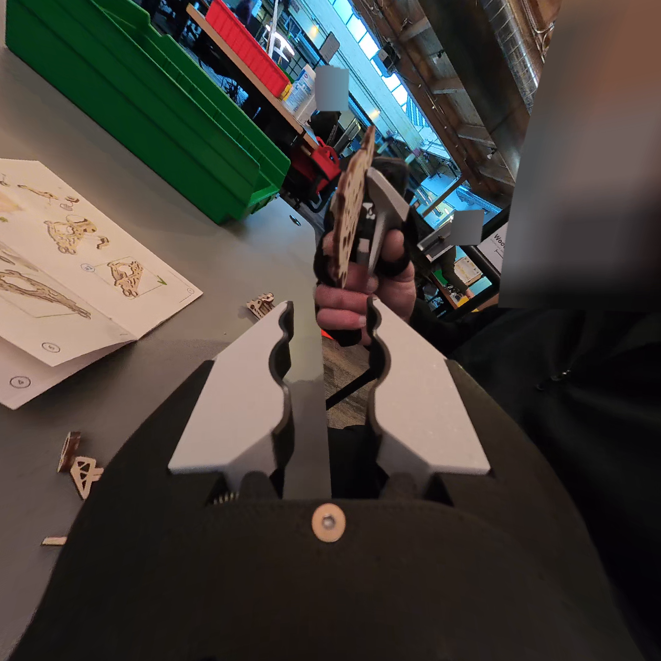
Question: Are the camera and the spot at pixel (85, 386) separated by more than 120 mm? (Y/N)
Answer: Y

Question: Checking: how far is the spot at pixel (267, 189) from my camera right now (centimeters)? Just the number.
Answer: 48.0

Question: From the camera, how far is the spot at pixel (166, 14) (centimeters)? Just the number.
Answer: 384.5

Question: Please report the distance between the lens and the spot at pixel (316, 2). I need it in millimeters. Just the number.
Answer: 4734

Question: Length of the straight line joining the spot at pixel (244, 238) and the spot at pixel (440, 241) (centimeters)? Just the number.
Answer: 199.5

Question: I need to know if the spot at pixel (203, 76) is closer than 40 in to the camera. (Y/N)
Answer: Y

